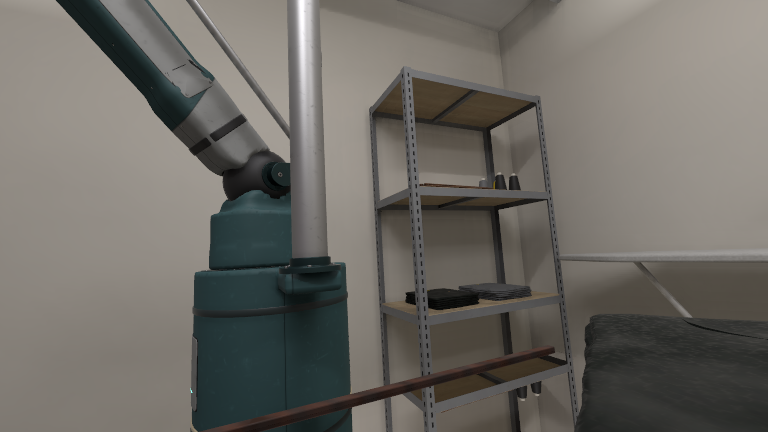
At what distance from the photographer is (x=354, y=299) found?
1.68 meters

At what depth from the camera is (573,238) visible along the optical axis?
1.87 metres

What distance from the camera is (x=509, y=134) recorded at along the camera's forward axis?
2.32 metres

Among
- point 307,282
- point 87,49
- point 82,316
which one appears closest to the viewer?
point 307,282

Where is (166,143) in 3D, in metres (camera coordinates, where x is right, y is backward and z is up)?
(-0.993, -1.416, 0.331)

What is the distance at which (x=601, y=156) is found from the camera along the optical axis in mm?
1723

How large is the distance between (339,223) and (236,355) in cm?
122.4

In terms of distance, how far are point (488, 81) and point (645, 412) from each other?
253.6cm

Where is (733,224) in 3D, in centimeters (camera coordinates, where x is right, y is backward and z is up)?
(141.8, -125.8, -3.4)

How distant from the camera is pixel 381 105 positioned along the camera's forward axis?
5.881 feet

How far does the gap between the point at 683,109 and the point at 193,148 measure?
1928mm

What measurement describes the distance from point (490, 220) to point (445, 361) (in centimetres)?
96.0

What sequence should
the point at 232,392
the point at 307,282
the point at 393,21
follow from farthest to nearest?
1. the point at 393,21
2. the point at 232,392
3. the point at 307,282

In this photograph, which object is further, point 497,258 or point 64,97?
point 497,258

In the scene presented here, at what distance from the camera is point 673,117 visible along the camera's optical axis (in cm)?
143.3

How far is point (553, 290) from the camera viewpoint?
1992mm

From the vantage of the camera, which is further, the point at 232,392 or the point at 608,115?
the point at 608,115

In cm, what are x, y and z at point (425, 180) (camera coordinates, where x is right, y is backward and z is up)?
(26.3, -196.6, 22.5)

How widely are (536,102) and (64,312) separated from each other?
7.974 feet

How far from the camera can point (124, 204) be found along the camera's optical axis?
1324 mm

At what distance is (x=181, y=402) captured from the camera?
1.31 meters

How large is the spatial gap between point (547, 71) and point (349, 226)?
1640 mm

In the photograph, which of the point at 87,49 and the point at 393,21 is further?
the point at 393,21
